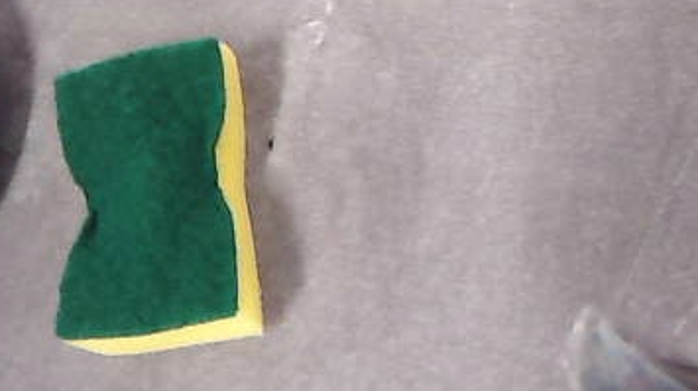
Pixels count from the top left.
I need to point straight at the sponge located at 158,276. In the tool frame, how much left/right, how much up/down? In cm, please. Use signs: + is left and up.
[3.7, -6.3]
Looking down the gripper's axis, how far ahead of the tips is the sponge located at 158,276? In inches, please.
5.3
